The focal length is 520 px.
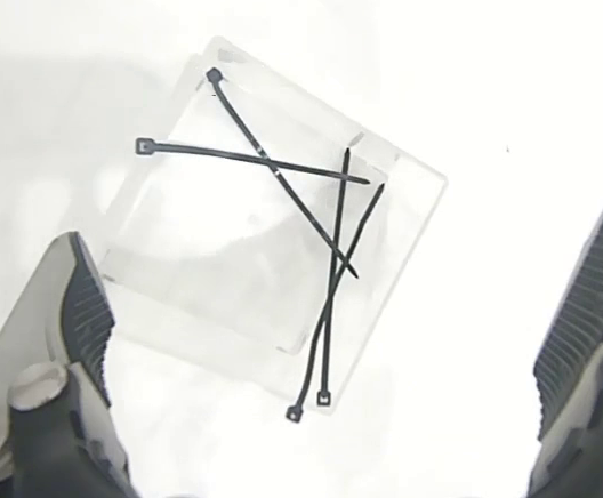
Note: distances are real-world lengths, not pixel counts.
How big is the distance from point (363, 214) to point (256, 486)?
0.12m

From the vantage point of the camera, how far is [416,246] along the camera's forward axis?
22.1 cm

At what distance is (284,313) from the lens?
212 millimetres

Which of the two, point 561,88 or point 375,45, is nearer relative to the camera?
point 375,45

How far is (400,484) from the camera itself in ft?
0.80

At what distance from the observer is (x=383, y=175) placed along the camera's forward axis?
210 millimetres

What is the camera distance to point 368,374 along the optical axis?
22.8 centimetres

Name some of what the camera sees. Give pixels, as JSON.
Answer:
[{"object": "clear block", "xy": [199, 273]}]

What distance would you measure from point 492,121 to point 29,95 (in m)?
0.18

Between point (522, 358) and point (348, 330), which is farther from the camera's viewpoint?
point (522, 358)

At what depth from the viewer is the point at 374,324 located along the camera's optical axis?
22.3 cm

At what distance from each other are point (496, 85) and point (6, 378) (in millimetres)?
207

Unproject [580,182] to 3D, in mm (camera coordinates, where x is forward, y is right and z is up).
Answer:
(236, 137, 33)

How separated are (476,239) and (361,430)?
0.326ft

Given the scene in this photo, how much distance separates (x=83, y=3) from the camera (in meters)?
0.17

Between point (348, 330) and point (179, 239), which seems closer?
point (179, 239)

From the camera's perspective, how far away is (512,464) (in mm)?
258

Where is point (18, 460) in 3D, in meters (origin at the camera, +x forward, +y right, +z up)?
(0.080, -0.040, -0.030)
